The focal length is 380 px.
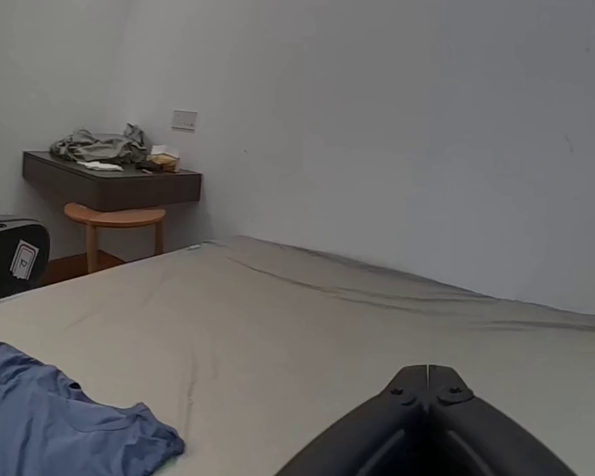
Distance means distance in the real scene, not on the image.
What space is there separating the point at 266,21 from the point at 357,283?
1.262 meters

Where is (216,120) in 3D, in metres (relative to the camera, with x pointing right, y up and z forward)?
(-0.425, 0.558, 1.799)

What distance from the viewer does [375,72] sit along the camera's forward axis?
54.67 inches

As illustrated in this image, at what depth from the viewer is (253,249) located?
1600 millimetres

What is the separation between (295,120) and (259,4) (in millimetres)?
641

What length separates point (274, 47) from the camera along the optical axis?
5.235 ft

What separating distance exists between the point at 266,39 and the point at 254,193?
0.716 m

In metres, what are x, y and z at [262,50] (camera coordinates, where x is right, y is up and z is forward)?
(-0.212, 0.852, 1.628)

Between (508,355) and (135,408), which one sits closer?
(135,408)

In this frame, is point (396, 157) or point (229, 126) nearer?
point (396, 157)

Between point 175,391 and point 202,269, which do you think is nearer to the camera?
point 175,391

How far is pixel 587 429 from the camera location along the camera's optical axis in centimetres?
53.5

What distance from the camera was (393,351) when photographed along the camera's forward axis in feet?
2.935

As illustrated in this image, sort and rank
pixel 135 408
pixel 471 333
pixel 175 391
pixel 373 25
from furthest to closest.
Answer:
1. pixel 373 25
2. pixel 471 333
3. pixel 175 391
4. pixel 135 408

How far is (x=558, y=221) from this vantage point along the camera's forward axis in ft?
3.704

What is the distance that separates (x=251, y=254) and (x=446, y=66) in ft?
3.501

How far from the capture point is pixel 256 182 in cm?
172.9

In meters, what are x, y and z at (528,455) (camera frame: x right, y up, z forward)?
(0.042, -0.046, 0.057)

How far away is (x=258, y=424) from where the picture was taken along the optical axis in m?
0.620

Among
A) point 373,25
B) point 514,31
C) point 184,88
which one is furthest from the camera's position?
point 184,88

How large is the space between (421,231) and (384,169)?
0.286m

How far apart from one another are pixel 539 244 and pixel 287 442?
1.136 meters

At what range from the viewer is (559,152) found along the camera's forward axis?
109.1 centimetres
